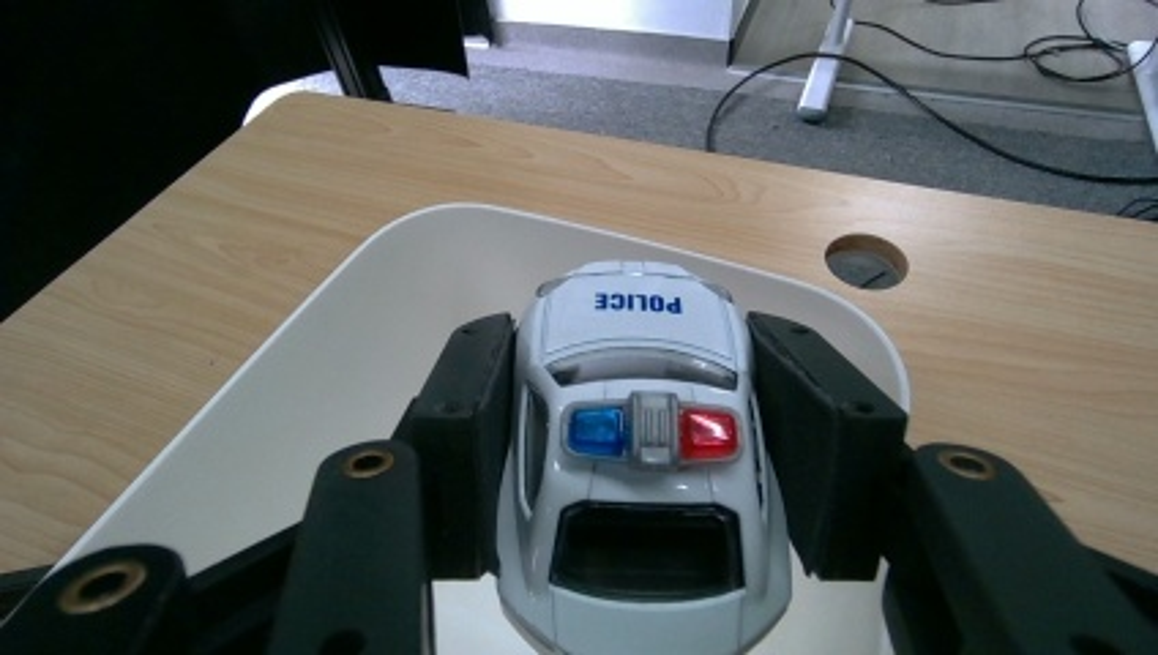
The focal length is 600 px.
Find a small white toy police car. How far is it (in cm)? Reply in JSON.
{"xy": [645, 533], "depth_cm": 7.5}
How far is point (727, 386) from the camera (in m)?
0.087
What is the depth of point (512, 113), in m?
1.701
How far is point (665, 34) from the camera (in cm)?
167.9
